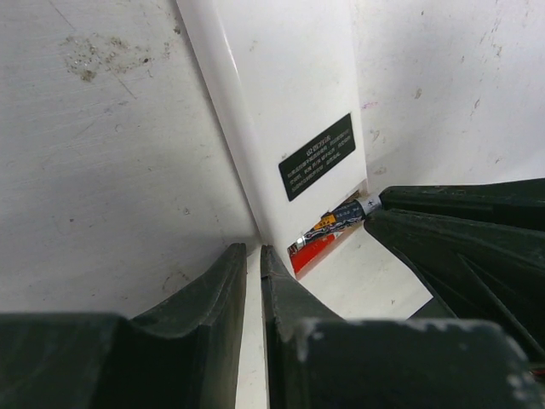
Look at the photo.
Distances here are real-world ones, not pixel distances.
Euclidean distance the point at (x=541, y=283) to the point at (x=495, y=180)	9.4 in
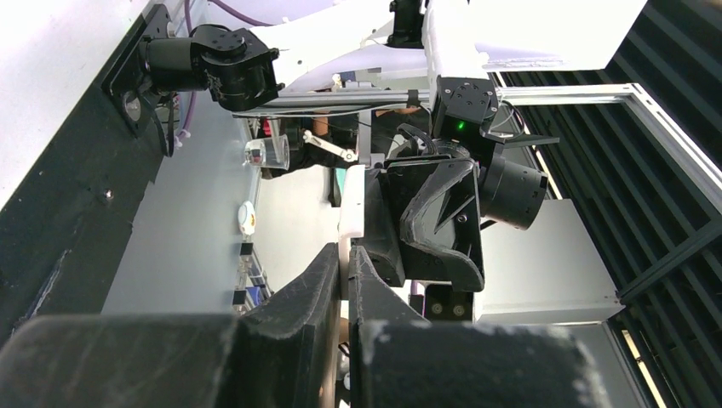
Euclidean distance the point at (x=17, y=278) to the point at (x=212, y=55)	11.0 in
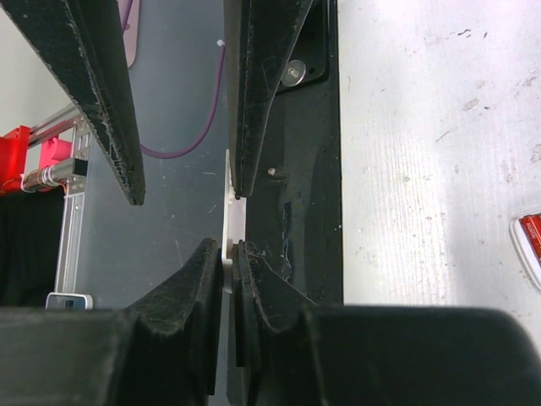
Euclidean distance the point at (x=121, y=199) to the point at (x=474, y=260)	19.4 in
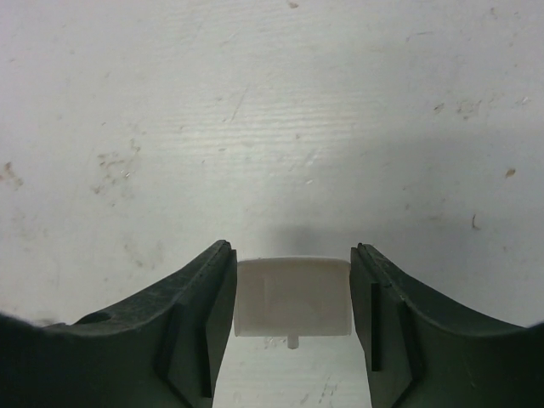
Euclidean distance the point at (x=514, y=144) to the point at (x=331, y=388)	6.1 in
